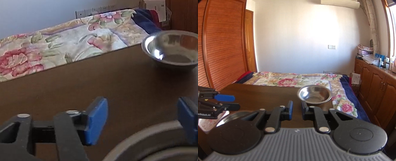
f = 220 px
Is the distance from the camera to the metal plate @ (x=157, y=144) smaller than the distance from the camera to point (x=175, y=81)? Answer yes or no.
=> yes
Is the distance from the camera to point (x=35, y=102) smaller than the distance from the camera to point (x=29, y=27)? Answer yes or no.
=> yes
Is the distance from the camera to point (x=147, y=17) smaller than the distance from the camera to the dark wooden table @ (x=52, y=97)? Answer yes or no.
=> no
